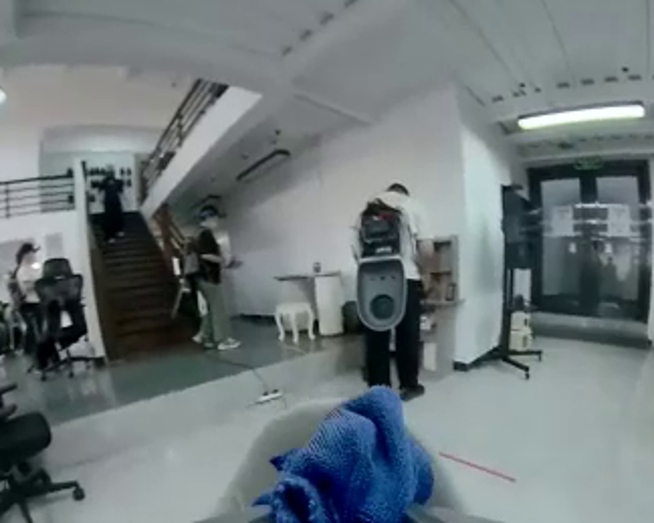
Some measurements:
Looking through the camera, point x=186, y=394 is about 205 cm away.
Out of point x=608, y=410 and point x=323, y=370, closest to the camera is point x=608, y=410.
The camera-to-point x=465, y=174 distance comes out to 291 cm.
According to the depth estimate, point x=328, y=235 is 430 cm from the camera.
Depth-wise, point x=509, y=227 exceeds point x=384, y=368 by 62 cm.
